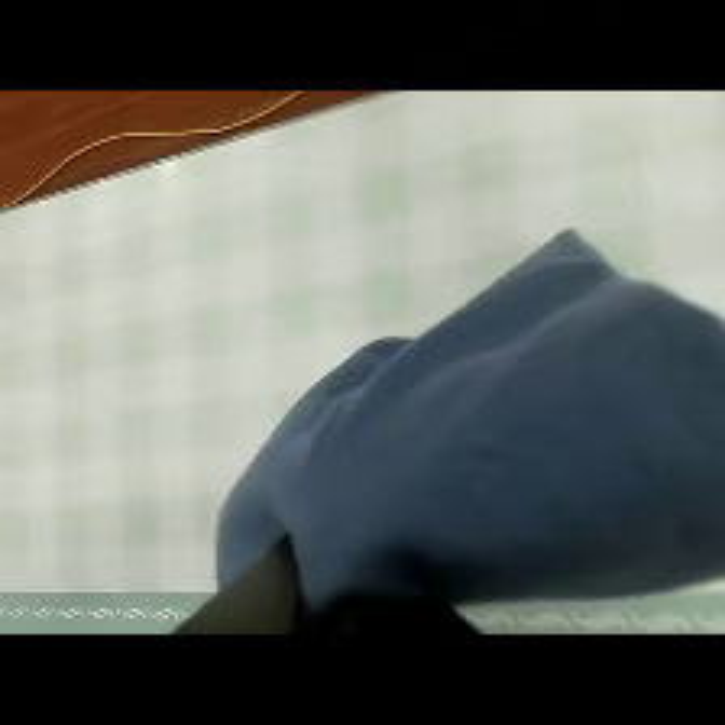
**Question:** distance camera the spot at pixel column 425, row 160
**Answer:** ~0.540 metres

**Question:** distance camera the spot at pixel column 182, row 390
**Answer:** ~0.632 metres

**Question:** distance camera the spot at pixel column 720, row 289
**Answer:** ~0.448 metres

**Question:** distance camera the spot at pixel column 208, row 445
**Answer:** ~0.622 metres

